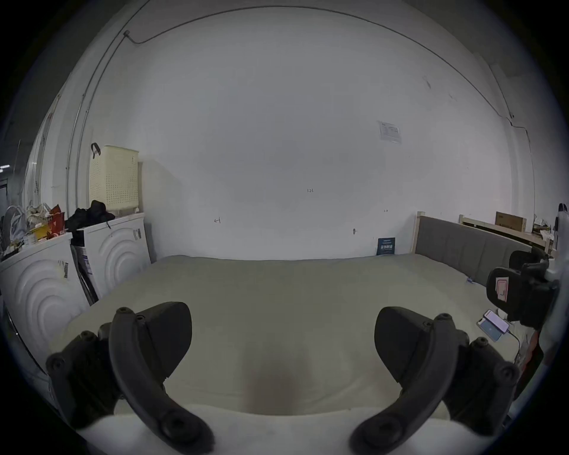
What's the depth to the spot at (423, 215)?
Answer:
108.0 centimetres.
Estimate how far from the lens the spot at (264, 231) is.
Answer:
114.2 centimetres.
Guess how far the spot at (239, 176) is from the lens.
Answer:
107.0 centimetres.
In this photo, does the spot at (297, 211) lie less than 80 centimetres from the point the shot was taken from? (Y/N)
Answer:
N.
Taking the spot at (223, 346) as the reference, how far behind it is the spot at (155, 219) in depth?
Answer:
70.0 centimetres.
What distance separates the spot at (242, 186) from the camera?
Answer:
108.3 centimetres.
